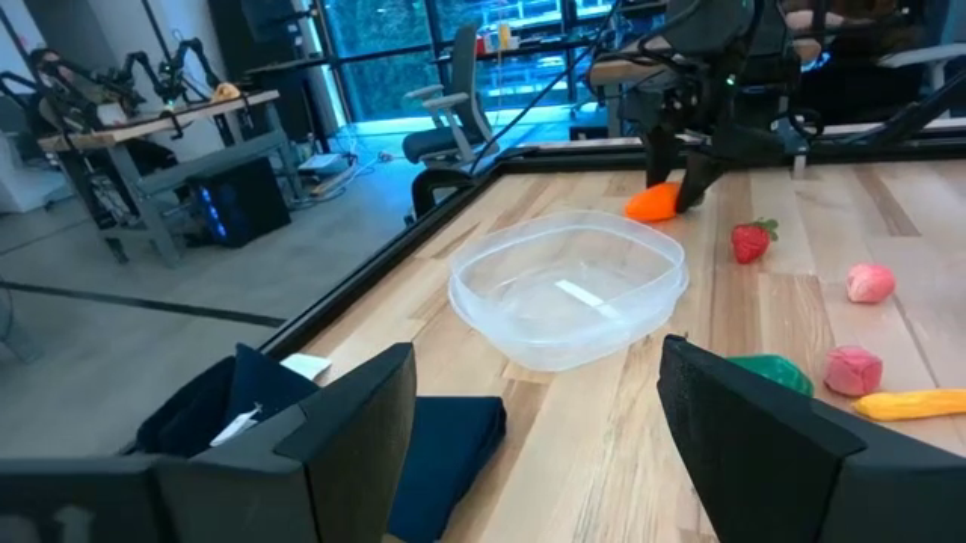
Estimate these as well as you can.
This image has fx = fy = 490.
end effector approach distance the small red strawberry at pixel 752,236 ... 31.8 cm.
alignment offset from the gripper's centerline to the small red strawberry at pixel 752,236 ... Right by 22.1 cm, down by 5.6 cm.
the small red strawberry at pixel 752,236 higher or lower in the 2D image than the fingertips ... Higher.
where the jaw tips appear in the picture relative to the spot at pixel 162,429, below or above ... Above.
